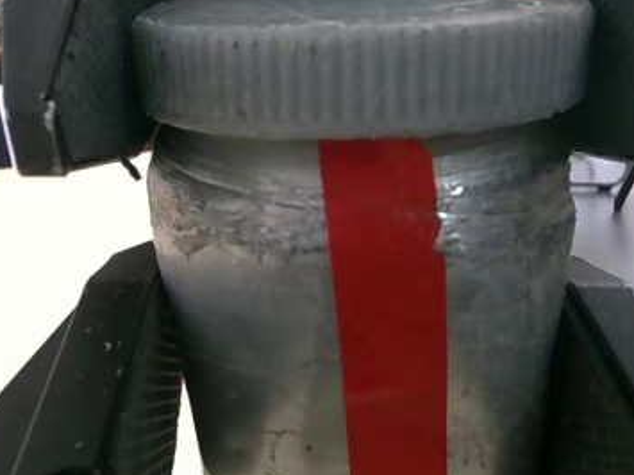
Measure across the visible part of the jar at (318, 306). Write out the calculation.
Real size ≈ 4.1 cm
Edges: (172, 306), (559, 306)
Size in pixels = 559 - 172 = 387 px
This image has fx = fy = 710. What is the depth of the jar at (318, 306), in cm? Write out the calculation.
Distance = focal length * real size / size in pixels = 710 * 4.1 / 387 = 7.5 cm
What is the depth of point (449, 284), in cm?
6.5
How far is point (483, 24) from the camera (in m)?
0.058
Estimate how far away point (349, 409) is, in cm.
7.0
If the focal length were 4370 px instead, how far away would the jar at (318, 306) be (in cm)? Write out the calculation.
Distance = focal length * real size / size in pixels = 4370 * 4.1 / 387 = 46.3 cm
